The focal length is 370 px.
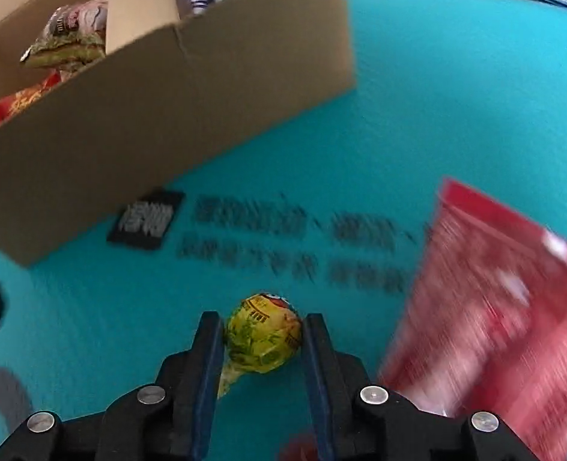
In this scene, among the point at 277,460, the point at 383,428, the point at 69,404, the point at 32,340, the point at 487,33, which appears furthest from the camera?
the point at 487,33

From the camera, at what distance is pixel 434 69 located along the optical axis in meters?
0.200

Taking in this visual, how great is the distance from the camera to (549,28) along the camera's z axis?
0.663 ft

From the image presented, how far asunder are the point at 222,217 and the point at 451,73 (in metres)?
0.162

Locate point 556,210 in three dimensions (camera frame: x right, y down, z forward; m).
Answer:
(0.127, -0.009, 0.137)

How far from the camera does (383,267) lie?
0.471ft

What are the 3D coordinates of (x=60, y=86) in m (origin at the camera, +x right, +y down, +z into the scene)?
(-0.086, -0.056, 0.117)

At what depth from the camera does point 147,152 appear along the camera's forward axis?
0.169 metres

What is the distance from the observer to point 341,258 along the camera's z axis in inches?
5.89

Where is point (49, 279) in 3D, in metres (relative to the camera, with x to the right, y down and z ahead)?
(-0.131, 0.028, 0.176)

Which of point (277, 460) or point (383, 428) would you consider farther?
point (277, 460)

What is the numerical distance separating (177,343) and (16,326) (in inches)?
4.25

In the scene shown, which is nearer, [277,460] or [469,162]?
[277,460]

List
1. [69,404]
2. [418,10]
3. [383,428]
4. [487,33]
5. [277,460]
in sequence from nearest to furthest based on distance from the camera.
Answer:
[383,428]
[277,460]
[69,404]
[487,33]
[418,10]

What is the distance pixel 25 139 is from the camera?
125 millimetres

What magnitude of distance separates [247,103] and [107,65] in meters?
0.074

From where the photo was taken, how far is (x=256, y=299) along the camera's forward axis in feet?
0.398

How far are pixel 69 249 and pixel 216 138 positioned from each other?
0.104 m

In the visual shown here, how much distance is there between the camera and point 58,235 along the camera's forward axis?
0.586ft

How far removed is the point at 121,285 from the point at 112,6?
6.44 inches

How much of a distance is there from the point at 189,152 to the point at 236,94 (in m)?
0.040

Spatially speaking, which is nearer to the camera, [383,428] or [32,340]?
[383,428]

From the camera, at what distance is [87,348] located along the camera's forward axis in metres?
0.149
